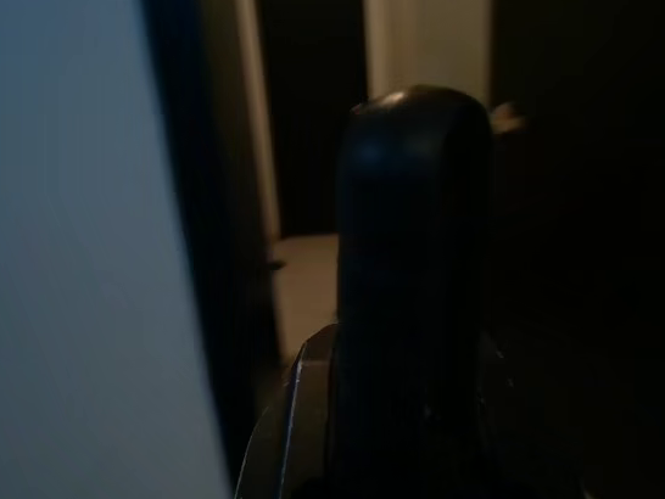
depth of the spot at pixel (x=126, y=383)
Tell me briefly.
That's 32.6 cm.

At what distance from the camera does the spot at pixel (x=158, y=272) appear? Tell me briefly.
Approximately 30.5 cm.

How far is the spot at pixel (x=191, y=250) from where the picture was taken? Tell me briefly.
That's 30.6 cm.

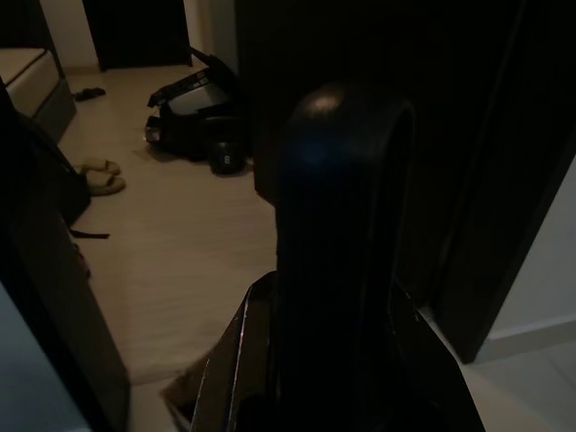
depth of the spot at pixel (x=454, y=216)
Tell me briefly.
That's 79.6 cm.

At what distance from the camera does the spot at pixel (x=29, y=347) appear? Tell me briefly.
Approximately 51.7 cm.

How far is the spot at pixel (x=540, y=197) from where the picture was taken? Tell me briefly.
That's 61.0 cm.

